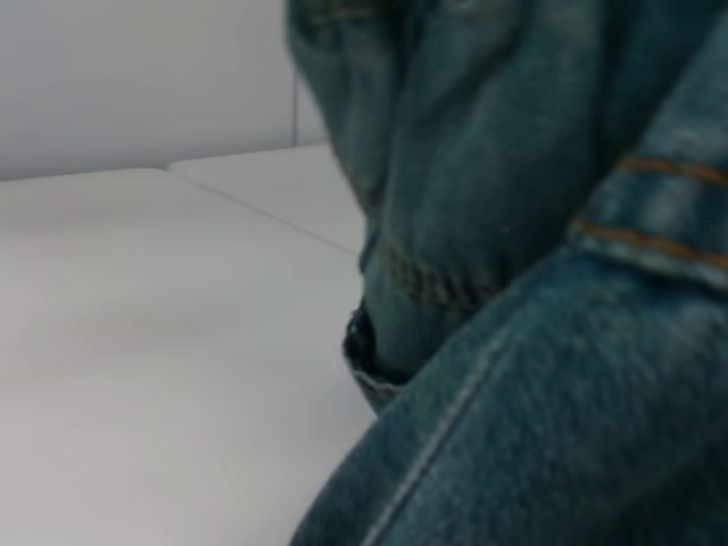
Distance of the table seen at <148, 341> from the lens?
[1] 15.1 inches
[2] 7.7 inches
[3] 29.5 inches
[1]
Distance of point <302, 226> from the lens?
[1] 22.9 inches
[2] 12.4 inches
[1]
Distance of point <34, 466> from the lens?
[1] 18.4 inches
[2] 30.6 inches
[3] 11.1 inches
[3]
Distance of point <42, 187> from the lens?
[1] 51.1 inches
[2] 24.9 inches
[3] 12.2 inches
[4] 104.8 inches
[2]
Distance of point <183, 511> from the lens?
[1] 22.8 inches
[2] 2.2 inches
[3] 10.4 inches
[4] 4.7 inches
[3]
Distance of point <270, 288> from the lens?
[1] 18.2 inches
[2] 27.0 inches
[1]
